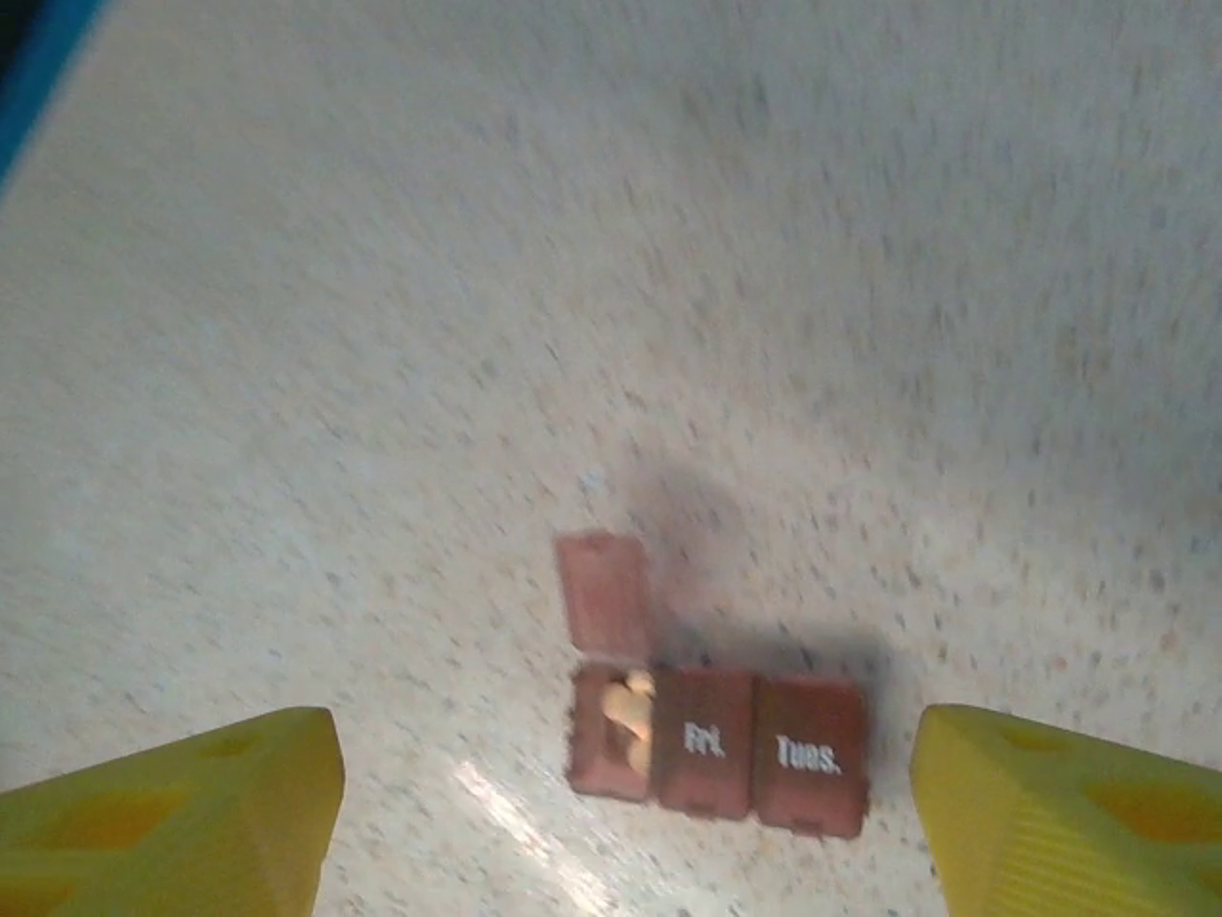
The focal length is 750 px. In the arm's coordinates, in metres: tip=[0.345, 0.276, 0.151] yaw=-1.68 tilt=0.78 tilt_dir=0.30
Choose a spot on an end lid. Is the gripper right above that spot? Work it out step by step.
End lid: at (604, 593)
Going straight down, the gripper lands at: (788, 691)
Error right in the picture ≈ -0.049 m
Error up in the picture ≈ 0.027 m
Picture right, in the arm's axes = (cos(yaw), sin(yaw)) = (cos(-1.68), sin(-1.68)) = (-0.109, -0.994)
Picture up, in the arm's axes = (-sin(yaw), cos(yaw)) = (0.994, -0.109)
Move = error right · picture right + error up · picture up = -0.049 · (-0.109, -0.994) + 0.027 · (0.994, -0.109) = (0.032, 0.046) m
Target = tip + move = (0.345, 0.276) + (0.032, 0.046) = (0.377, 0.322) m
Distance to move = √(0.032² + 0.046²) = 0.056 m
Lined up (within 0.02 m)? 0.056 ≥ 0.02, so no
